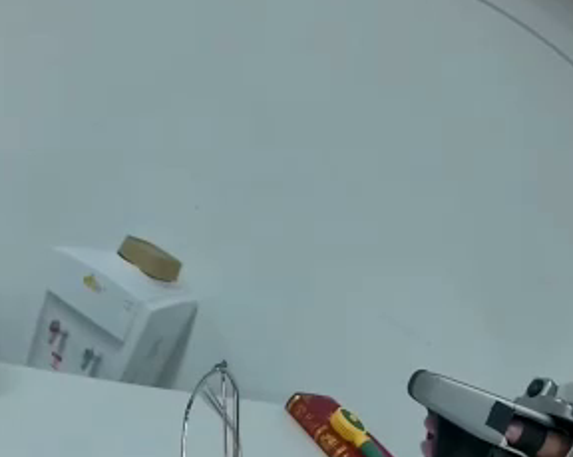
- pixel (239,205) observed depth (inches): 34.4
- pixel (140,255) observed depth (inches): 26.4
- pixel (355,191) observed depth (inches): 34.0
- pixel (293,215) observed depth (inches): 33.8
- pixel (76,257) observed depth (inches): 22.4
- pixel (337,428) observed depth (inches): 20.9
